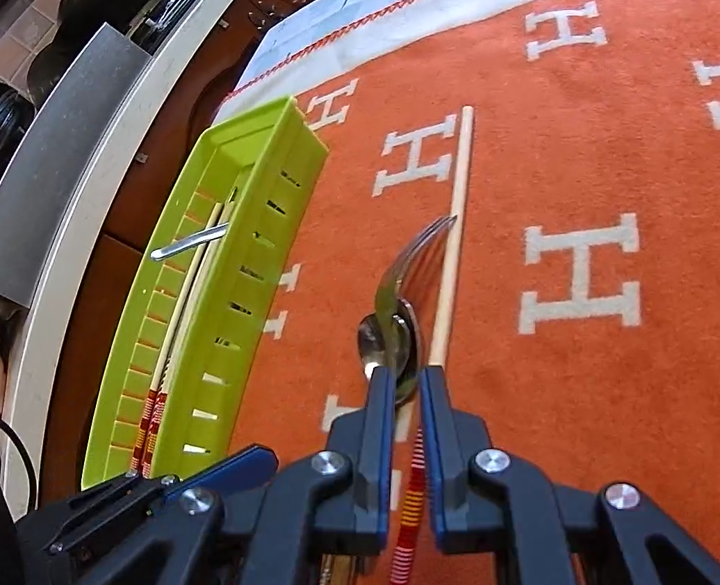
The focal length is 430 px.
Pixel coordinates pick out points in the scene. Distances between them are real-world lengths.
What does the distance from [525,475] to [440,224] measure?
0.132m

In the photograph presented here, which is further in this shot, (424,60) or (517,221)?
(424,60)

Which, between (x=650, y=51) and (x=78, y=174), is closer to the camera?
(x=650, y=51)

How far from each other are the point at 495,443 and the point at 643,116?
0.489 feet

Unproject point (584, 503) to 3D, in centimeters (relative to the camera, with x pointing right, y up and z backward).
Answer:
(4.3, -4.2, -6.7)

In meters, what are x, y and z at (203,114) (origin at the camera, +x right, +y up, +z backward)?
(-0.206, 0.222, -0.485)

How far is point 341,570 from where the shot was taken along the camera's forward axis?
0.491ft

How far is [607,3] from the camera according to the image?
0.556ft

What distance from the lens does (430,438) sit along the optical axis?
9.2 centimetres

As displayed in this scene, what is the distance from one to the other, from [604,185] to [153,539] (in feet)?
0.591

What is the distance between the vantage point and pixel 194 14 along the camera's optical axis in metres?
0.434

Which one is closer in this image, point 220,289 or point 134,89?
point 220,289

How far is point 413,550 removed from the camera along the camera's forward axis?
0.139 m

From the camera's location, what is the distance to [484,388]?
0.493ft

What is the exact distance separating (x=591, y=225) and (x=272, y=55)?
1.398 feet

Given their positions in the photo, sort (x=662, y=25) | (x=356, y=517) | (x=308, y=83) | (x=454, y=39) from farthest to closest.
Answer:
(x=308, y=83) > (x=454, y=39) > (x=662, y=25) > (x=356, y=517)

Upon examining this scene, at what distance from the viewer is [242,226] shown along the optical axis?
8.66 inches

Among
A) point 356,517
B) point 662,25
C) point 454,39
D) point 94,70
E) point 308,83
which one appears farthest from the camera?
point 94,70

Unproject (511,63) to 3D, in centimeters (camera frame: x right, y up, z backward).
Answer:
(8.1, 12.6, -19.8)

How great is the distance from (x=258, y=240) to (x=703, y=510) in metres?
0.238

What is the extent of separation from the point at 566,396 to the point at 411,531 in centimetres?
7.6

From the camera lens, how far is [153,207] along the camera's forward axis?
0.439m

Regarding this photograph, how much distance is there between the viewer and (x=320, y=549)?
0.068 metres
